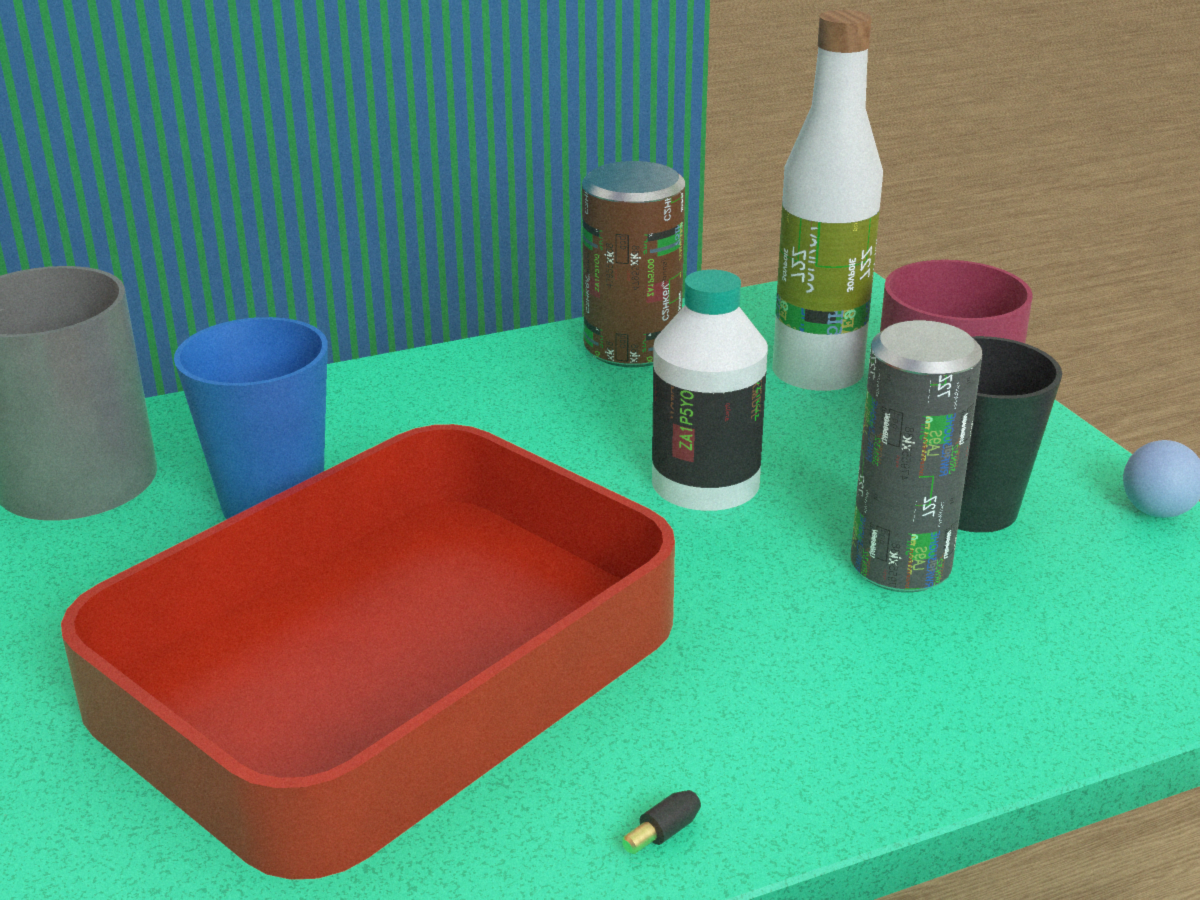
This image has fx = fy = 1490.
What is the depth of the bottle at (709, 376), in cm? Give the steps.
Actual size ≈ 13.4 cm
Edge pixels: (703, 509), (714, 270)
Size in pixels = √((714 - 703)² + (509 - 270)²) = 239 px
Distance from the camera = focal length · actual size / size in pixels = 1490 · 13.4 / 239 = 83.5 cm
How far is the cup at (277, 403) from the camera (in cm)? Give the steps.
Actual size ≈ 7.1 cm
Edge pixels: (196, 430), (325, 388)
Size in pixels = √((325 - 196)² + (430 - 388)²) = 136 px
Distance from the camera = focal length · actual size / size in pixels = 1490 · 7.1 / 136 = 77.8 cm
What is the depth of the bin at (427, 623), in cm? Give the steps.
Actual size ≈ 27.2 cm
Edge pixels: (134, 770), (653, 511)
Size in pixels = √((653 - 134)² + (770 - 511)²) = 580 px
Distance from the camera = focal length · actual size / size in pixels = 1490 · 27.2 / 580 = 69.9 cm
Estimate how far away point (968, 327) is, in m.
0.868
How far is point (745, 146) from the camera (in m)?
3.415
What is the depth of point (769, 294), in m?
1.085
